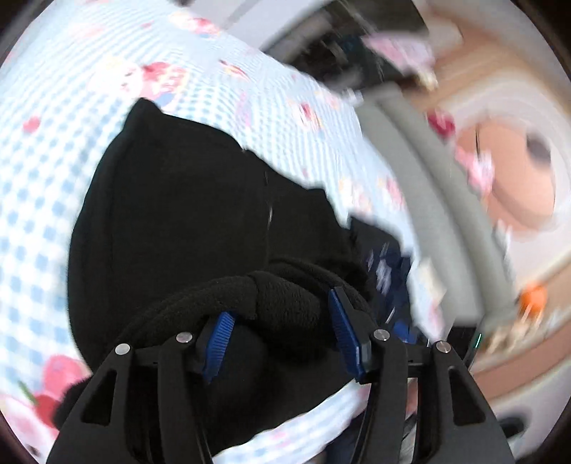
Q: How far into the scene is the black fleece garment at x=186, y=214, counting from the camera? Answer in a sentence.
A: The z-distance from the camera to the black fleece garment at x=186, y=214 is 0.254 m.
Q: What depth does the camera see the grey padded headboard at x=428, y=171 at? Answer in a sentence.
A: Relative to the camera, the grey padded headboard at x=428, y=171 sits at a depth of 0.929 m.
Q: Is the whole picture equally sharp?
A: No, the cloth in the middle is fairly clear, but the right side and outer edges are blurry.
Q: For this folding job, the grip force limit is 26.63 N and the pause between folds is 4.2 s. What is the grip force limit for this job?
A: The grip force limit is 26.63 N.
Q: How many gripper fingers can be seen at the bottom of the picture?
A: Two gripper fingers.
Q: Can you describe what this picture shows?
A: A black gripper with blue edges reaches over a black garment lying on a light blue checked sheet with colourful prints.
